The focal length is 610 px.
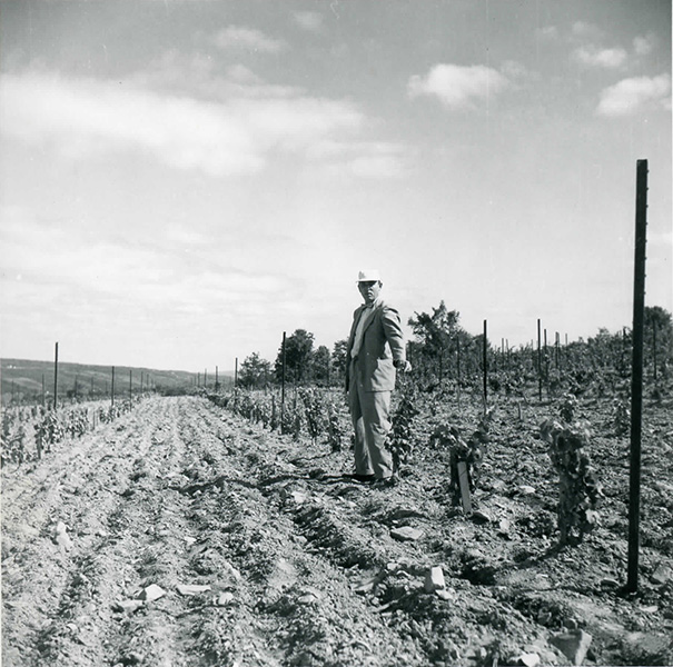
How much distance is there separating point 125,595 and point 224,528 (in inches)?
51.9

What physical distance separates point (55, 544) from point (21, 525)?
0.49m

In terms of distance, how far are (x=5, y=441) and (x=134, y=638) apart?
7596mm

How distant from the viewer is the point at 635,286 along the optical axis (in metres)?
3.13

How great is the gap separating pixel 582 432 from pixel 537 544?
77cm

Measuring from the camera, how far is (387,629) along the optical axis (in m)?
2.80

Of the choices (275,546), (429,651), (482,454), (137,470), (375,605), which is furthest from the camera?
(137,470)

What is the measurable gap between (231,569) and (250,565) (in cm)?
13

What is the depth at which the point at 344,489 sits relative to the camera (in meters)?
5.64

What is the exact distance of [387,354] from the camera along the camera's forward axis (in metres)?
5.77

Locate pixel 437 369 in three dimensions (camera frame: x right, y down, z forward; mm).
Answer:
(4430, 1582, 26766)

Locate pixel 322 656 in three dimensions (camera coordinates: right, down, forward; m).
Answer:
(-0.06, 1.34, 2.53)

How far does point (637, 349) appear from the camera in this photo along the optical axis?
308 centimetres

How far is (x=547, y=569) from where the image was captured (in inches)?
135

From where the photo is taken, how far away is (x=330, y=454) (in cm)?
809

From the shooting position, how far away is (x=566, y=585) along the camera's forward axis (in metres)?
3.22

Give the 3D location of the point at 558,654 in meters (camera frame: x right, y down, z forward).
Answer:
(0.92, 1.33, 2.54)

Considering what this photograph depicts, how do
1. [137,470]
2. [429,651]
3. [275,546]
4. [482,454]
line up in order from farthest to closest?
[137,470] → [482,454] → [275,546] → [429,651]

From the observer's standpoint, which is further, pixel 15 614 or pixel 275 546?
pixel 275 546

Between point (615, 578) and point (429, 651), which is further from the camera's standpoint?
point (615, 578)

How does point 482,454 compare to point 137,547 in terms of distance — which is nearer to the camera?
point 137,547

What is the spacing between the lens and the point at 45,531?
436 cm

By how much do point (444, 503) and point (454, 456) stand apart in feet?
1.68
